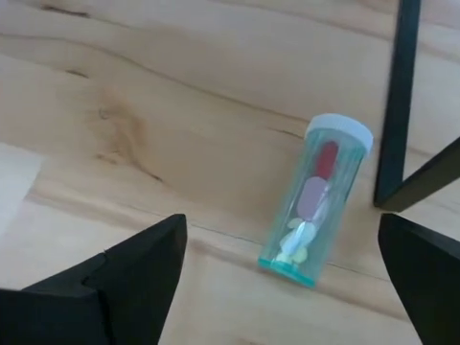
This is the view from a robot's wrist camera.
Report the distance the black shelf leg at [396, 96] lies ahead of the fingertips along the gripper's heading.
5.8 cm

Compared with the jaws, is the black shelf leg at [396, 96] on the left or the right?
right

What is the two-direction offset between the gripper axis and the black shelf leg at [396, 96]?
right 5.8 cm, up 3.8 cm

